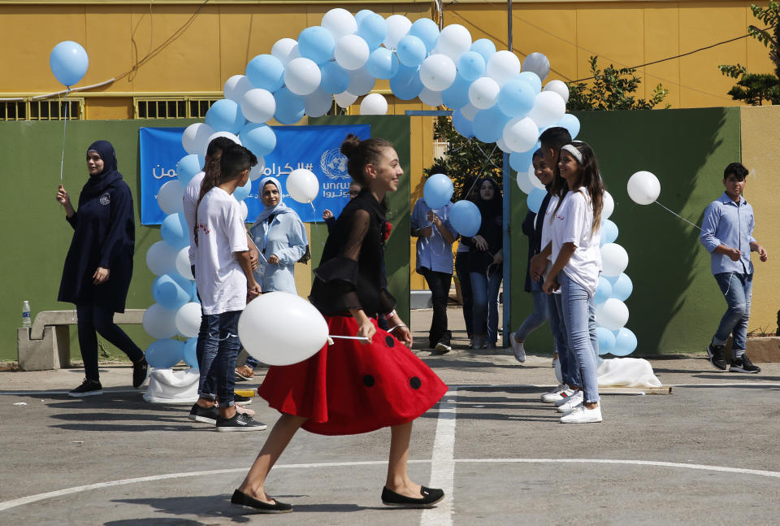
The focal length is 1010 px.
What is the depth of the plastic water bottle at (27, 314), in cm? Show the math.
Opposite edges: (26, 300), (27, 327)
Actual size ≈ 28.6 cm
Size in pixels = √((27 − 26)² + (327 − 300)²) = 27 px
Depth = focal length × actual size ÷ size in pixels = 1010 × 28.6 ÷ 27 = 1069.9 cm
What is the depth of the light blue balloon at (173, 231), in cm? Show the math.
Opposite edges: (178, 213), (178, 249)
Actual size ≈ 30.3 cm
Size in pixels = 249 − 213 = 36 px
Depth = focal length × actual size ÷ size in pixels = 1010 × 30.3 ÷ 36 = 850.1 cm
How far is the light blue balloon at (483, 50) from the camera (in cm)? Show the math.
Opposite edges: (474, 40), (492, 55)
Actual size ≈ 21.2 cm
Size in pixels = √((492 − 474)² + (55 − 40)²) = 23 px
Depth = focal length × actual size ÷ size in pixels = 1010 × 21.2 ÷ 23 = 931.0 cm
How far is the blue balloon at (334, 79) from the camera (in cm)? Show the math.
Opposite edges: (333, 60), (333, 94)
Actual size ≈ 30.4 cm
Size in pixels = 94 − 60 = 34 px
Depth = focal length × actual size ÷ size in pixels = 1010 × 30.4 ÷ 34 = 903.1 cm
